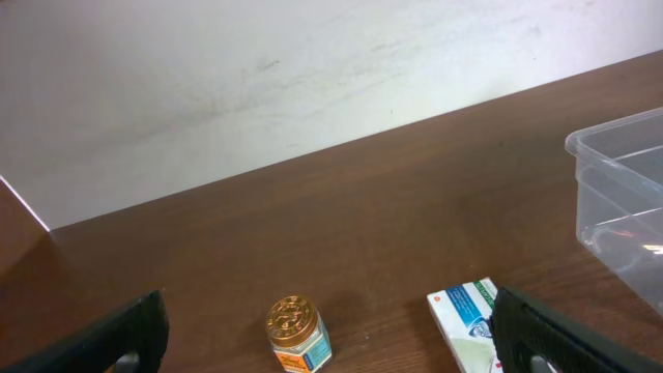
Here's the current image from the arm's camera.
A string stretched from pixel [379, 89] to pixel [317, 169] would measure 17.9 centimeters.
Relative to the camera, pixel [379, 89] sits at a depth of 58.8 centimeters.
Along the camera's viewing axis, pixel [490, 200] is 37.9 centimeters out.
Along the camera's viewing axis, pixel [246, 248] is 42.6 centimeters out.
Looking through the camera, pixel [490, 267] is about 30.0 centimeters away.
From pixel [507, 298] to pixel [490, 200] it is 32.1 centimeters.
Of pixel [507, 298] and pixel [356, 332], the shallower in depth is pixel [507, 298].
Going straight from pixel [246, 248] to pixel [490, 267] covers 28.1 centimeters.
